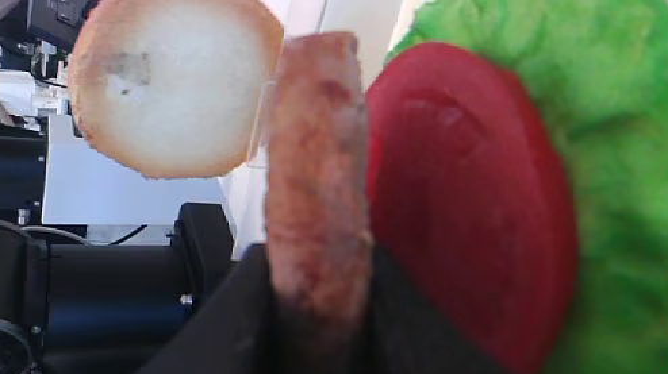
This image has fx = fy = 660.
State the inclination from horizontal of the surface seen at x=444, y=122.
About 4°.

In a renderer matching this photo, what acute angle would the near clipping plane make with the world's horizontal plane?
About 66°.

